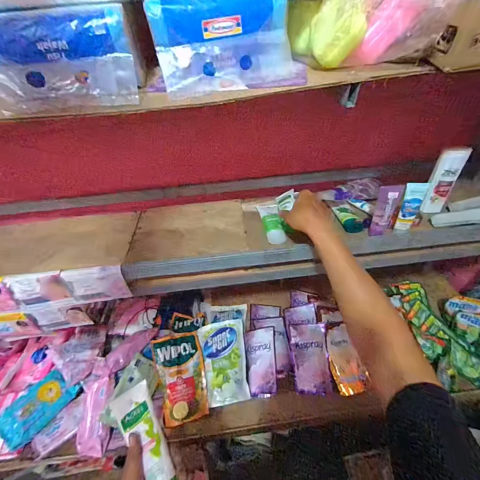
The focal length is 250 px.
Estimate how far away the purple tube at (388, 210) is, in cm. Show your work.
Opposite edges: (393, 185), (377, 235)
Physical span ~ 12.2 cm
Span in pixels = sqrt((393 - 377)**2 + (235 - 185)**2) = 52 px
Distance = focal length * physical span / span in pixels = 250 * 12.2 / 52 = 58.7 cm
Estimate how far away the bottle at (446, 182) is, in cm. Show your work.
Opposite edges: (458, 147), (424, 213)
Physical span ~ 18.6 cm
Span in pixels = sqrt((458 - 424)**2 + (213 - 147)**2) = 74 px
Distance = focal length * physical span / span in pixels = 250 * 18.6 / 74 = 62.8 cm
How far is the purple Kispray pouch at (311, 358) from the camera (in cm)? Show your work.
Opposite edges: (305, 324), (315, 394)
Physical span ~ 21.4 cm
Span in pixels = sqrt((315 - 305)**2 + (394 - 324)**2) = 71 px
Distance = focal length * physical span / span in pixels = 250 * 21.4 / 71 = 75.4 cm
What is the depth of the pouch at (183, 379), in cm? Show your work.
Opposite edges: (173, 334), (188, 421)
Physical span ~ 26.2 cm
Span in pixels = sqrt((188 - 173)**2 + (421 - 334)**2) = 88 px
Distance = focal length * physical span / span in pixels = 250 * 26.2 / 88 = 74.4 cm
